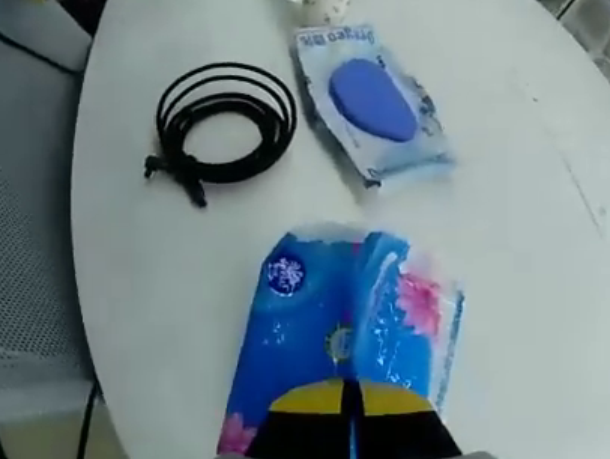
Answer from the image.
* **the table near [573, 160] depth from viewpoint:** 329 mm
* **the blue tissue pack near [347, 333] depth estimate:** 118 mm
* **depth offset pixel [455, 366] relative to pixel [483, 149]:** -89 mm
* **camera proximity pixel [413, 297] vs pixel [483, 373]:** Pixel [413, 297]
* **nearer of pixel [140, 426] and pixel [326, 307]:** Pixel [326, 307]
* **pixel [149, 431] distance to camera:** 169 mm
